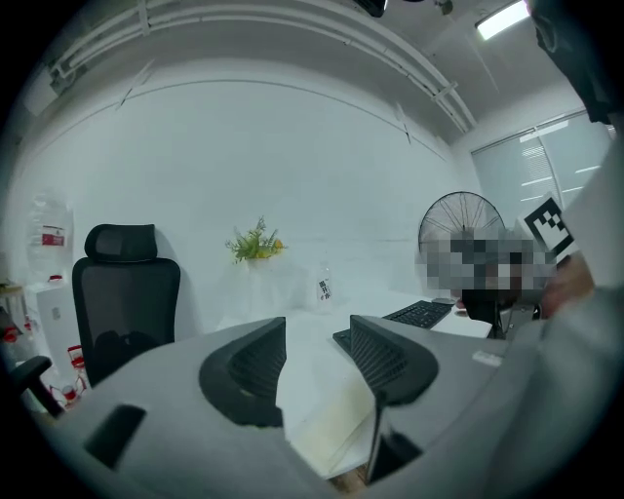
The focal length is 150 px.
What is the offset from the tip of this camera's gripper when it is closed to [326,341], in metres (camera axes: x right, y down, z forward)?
(0.023, 0.202, 0.249)

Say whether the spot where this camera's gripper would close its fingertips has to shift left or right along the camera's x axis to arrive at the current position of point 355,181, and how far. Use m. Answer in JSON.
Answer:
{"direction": "right", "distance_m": 0.232}

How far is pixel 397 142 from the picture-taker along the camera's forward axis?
3.317 feet

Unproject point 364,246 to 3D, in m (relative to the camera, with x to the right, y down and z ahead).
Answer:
(0.277, -0.010, 0.800)

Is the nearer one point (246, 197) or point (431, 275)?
point (246, 197)

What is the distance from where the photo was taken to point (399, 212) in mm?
928

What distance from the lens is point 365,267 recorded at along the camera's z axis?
794 millimetres

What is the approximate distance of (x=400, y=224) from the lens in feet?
3.03

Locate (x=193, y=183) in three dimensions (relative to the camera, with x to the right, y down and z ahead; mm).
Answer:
(-539, -287, 515)

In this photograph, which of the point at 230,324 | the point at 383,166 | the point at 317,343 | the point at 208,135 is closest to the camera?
the point at 317,343

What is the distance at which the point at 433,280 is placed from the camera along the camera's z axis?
41.68 inches

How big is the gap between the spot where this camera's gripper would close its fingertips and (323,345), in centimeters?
30.5

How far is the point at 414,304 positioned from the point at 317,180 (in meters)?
0.73

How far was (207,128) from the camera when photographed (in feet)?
1.74

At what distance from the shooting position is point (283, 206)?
655 millimetres

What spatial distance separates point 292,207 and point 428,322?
69.1cm

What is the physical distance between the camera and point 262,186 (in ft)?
2.05

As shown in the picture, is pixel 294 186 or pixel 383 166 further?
pixel 383 166

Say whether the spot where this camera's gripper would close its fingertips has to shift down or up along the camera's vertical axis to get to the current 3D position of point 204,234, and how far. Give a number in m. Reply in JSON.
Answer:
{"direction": "up", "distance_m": 0.110}

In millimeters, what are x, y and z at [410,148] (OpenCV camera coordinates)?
(906, -938, 1083)

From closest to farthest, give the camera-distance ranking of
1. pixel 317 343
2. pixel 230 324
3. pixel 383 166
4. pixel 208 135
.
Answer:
pixel 317 343 < pixel 230 324 < pixel 208 135 < pixel 383 166

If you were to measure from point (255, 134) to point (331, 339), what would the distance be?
94.5cm

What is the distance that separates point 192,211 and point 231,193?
18.9 cm

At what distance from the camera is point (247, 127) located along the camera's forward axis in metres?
0.60

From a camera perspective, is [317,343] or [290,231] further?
[290,231]

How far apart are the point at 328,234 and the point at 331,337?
18.69 inches

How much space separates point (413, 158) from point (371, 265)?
1128 mm
